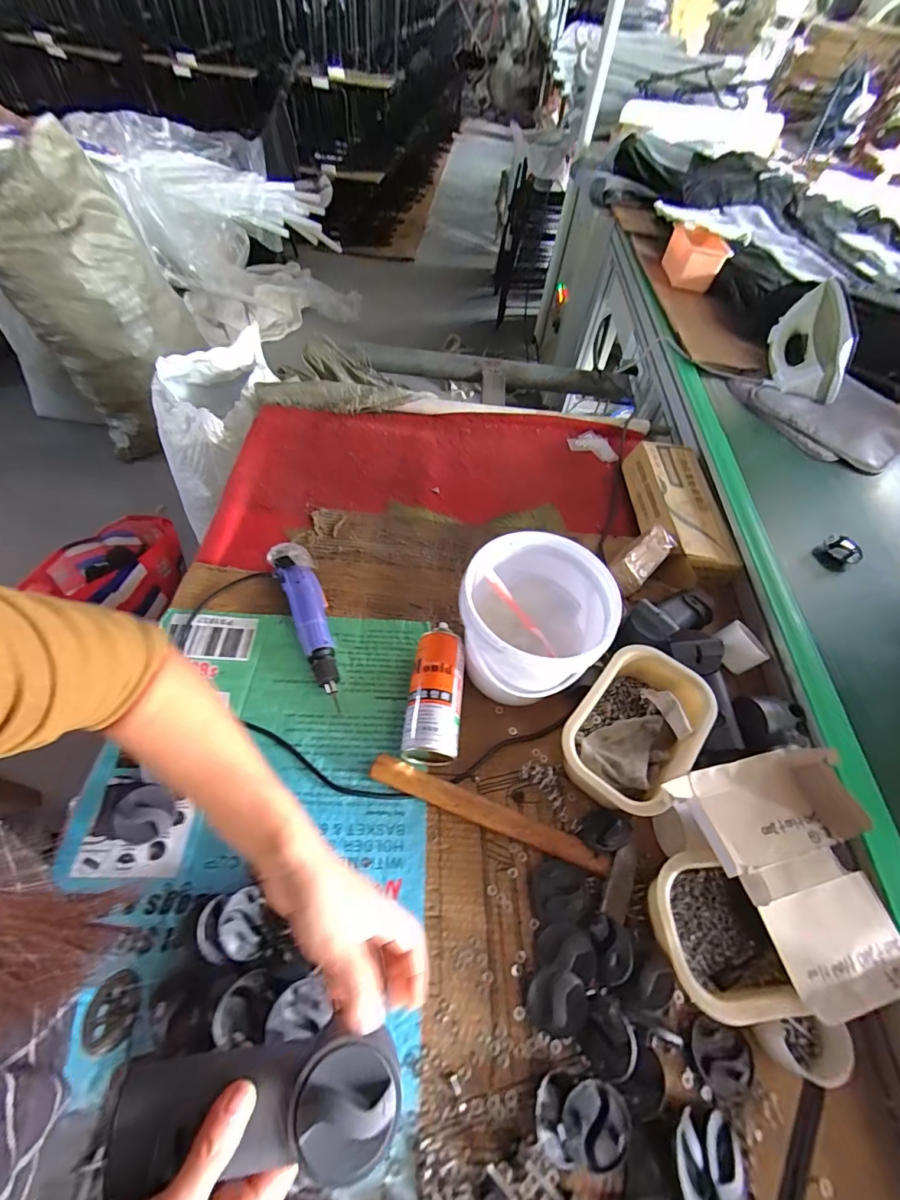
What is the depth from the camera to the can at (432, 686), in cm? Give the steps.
Edges: (438, 628), (427, 765)
Physical size across the line of sight ≈ 17.8 cm
Apparent size = √((438 - 427)² + (765 - 628)²) = 137 px
Focal length ≈ 440 px
Depth = focal length × physical size / apparent size = 440 × 17.8 / 137 = 57.2 cm
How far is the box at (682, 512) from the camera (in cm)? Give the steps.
Edges: (646, 441), (704, 573)
Physical size across the line of sight ≈ 25.9 cm
Apparent size = √((704 - 646)² + (573 - 441)²) = 144 px
Depth = focal length × physical size / apparent size = 440 × 25.9 / 144 = 79.1 cm
